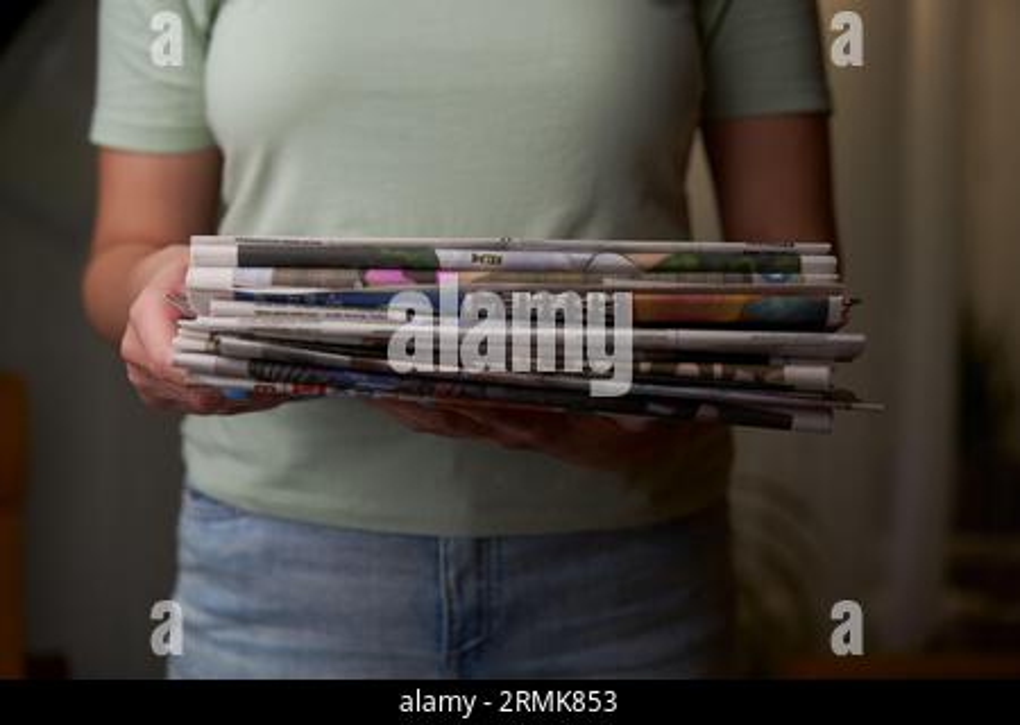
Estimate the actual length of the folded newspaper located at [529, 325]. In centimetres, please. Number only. 34.9
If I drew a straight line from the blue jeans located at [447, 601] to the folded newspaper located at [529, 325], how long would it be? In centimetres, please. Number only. 31.9
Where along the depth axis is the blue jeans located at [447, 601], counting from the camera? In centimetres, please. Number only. 119.0
